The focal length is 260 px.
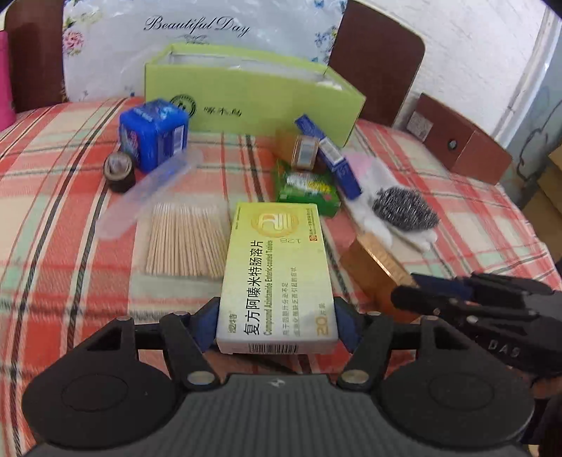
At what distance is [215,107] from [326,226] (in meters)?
0.191

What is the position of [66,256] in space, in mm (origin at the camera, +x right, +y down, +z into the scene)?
(-165, 15, 154)

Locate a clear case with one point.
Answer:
(148, 190)

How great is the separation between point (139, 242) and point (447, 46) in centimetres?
71.3

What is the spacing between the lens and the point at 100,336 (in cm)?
7.3

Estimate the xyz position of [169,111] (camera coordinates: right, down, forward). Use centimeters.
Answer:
(-10.6, -12.3, 21.9)

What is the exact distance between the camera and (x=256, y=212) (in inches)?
7.46

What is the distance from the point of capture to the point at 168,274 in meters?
0.173

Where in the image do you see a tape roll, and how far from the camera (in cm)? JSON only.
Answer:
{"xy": [119, 172], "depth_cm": 20.4}

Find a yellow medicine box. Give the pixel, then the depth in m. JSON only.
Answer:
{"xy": [278, 274], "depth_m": 0.155}

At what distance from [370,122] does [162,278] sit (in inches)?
19.53

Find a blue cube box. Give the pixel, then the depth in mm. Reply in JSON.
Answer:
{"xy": [153, 132], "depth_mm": 203}

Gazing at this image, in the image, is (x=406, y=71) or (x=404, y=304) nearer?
(x=404, y=304)

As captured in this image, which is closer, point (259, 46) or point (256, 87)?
point (256, 87)

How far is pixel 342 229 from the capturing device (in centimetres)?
24.9

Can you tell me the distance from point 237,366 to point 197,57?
0.433m

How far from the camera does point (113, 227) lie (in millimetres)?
184

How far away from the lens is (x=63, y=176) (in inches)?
7.88

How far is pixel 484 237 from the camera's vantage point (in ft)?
1.117

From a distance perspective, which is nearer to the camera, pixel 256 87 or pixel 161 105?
pixel 161 105

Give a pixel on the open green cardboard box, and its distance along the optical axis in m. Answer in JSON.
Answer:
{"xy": [253, 102], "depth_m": 0.282}

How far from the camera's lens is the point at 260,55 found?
0.356 m
